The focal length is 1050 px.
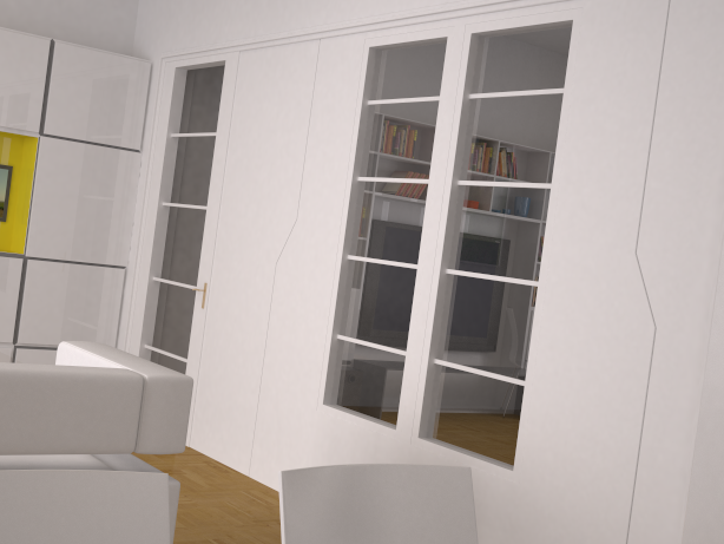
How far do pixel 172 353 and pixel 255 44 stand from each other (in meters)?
2.45

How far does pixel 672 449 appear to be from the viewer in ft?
12.1

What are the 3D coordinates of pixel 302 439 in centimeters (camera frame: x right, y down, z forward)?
(-31, 88, 548)

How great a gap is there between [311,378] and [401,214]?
1026mm

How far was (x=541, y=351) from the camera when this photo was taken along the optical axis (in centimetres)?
422

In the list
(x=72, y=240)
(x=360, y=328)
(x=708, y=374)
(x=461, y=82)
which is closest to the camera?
(x=708, y=374)

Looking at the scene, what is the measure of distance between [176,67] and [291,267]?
211cm

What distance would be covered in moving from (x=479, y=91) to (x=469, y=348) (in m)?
1.15

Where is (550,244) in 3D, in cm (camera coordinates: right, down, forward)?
(75, -11, 423)

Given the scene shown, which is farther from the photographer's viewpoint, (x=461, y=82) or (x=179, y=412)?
(x=461, y=82)

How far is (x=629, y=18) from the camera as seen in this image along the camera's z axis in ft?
13.2

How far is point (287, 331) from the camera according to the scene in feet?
18.6

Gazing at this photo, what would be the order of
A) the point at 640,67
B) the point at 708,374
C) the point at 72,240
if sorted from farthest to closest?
the point at 72,240 → the point at 640,67 → the point at 708,374

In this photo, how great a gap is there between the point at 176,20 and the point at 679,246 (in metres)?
4.45

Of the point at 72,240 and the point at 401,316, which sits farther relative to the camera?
the point at 72,240

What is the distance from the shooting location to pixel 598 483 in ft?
12.9

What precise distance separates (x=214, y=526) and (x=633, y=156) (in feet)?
8.10

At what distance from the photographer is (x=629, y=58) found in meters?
4.00

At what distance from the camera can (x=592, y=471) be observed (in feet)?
13.0

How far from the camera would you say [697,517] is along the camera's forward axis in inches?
134

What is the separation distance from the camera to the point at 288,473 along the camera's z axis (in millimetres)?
1918

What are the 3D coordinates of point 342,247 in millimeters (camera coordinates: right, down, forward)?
(-101, -127, 5350)

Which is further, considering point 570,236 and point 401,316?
point 401,316
